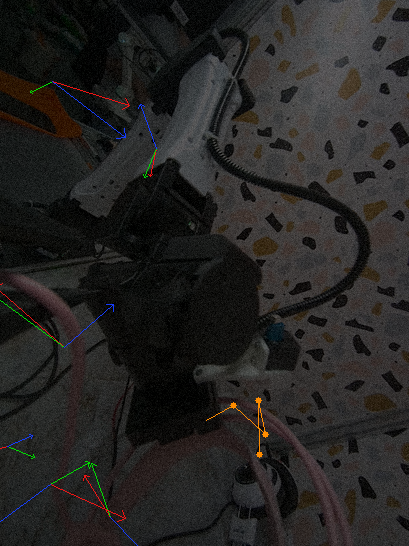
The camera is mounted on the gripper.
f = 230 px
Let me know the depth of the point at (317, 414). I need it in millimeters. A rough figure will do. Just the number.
681

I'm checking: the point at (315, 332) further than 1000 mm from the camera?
No

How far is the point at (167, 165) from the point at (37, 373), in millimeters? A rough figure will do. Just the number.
356

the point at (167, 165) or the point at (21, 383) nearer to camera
point at (167, 165)

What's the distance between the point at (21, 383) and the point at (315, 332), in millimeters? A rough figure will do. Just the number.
622

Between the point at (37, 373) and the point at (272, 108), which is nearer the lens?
point at (37, 373)

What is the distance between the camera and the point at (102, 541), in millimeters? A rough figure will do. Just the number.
173

